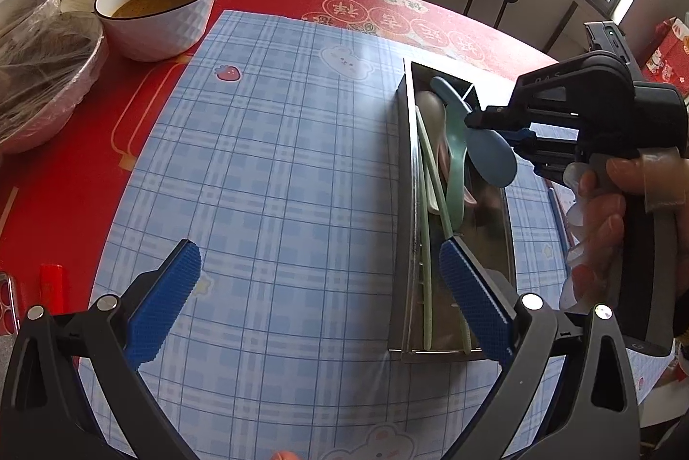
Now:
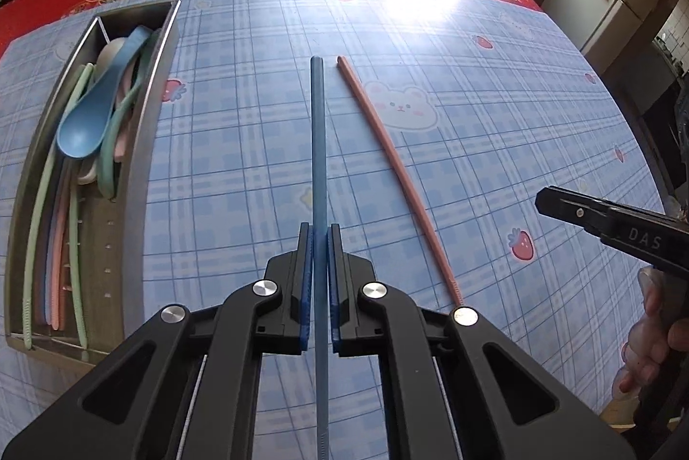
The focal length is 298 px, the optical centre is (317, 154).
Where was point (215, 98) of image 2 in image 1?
hidden
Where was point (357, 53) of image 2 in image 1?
hidden
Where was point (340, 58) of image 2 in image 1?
hidden
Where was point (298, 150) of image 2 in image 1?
[541, 221]
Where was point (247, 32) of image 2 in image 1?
hidden
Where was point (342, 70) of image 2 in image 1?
hidden
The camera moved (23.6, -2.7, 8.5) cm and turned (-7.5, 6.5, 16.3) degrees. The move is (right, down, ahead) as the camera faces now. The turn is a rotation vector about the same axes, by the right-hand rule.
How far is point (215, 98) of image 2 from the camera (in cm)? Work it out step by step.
Match in image 1: hidden, so can't triangulate
Depth by eye ~ 21.5 cm
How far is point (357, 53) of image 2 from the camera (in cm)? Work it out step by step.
Match in image 1: hidden, so can't triangulate
Depth by eye ~ 25.9 cm
